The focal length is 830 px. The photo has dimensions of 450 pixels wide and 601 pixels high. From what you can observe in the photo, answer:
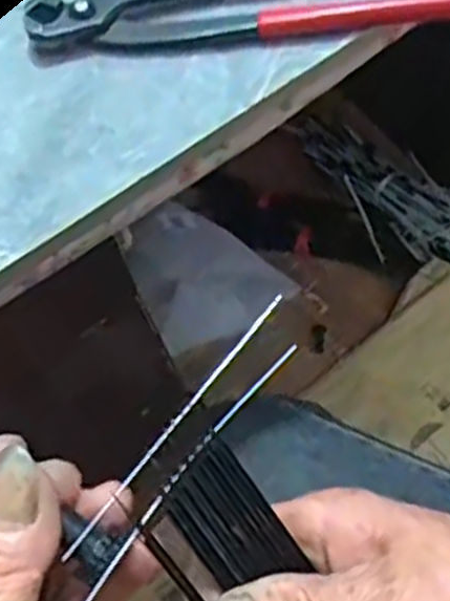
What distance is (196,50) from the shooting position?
1.262ft

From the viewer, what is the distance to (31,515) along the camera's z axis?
0.747 feet

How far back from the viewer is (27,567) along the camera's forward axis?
22.6cm

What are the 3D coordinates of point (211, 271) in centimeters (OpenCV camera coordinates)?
(-1.6, -3.8, 111.1)

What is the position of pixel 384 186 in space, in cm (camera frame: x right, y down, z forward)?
(23.5, -16.8, 121.4)

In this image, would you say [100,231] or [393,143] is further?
[393,143]

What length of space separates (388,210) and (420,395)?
282mm

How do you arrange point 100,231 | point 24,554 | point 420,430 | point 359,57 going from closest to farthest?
point 24,554, point 100,231, point 359,57, point 420,430

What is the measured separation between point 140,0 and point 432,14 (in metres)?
0.13

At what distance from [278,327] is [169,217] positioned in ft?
0.72

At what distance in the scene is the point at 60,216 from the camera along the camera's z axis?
1.155 feet

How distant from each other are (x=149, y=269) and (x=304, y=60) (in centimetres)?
69.3

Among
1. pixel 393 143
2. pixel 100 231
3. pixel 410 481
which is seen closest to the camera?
pixel 100 231

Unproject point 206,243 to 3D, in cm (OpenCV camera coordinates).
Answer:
(-2.3, -7.3, 109.4)

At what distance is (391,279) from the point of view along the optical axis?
116.9 centimetres

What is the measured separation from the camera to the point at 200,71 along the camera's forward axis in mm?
380

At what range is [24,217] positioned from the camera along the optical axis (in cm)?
35.3

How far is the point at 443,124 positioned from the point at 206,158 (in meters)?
0.86

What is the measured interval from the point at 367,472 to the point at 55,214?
0.823 ft

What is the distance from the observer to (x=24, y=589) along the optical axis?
0.22 metres

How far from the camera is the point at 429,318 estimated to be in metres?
1.11

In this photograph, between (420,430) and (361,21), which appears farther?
(420,430)

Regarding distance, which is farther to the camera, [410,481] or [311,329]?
[311,329]
